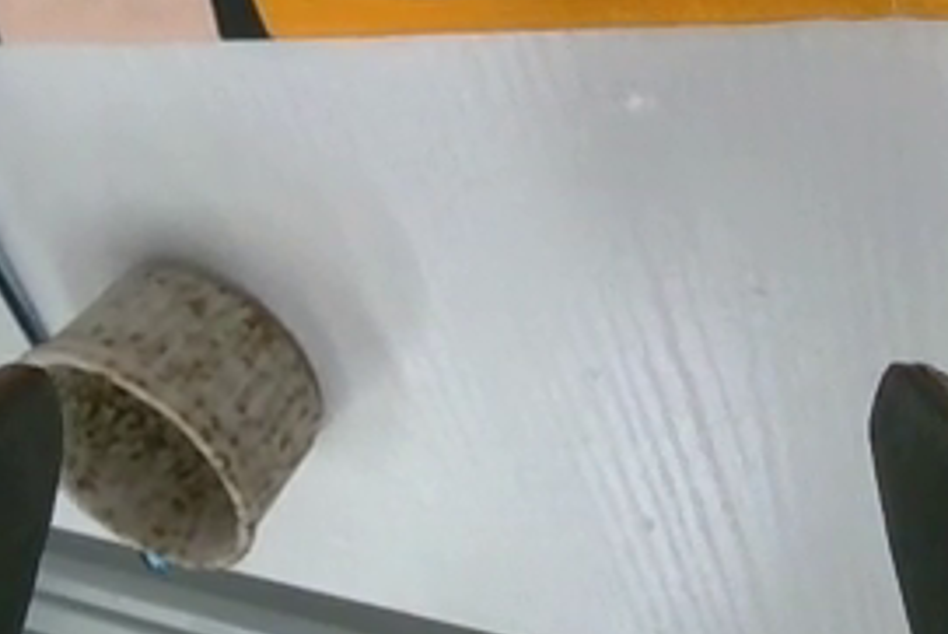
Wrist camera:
### Keeping the camera still, which direction would the speckled cup have to move to be centred left-to-right in the image? Answer left or right.
Right.

### Quick check: is the speckled cup too wide for fingers that open to 3 centimeters? (Y/N)
Y.

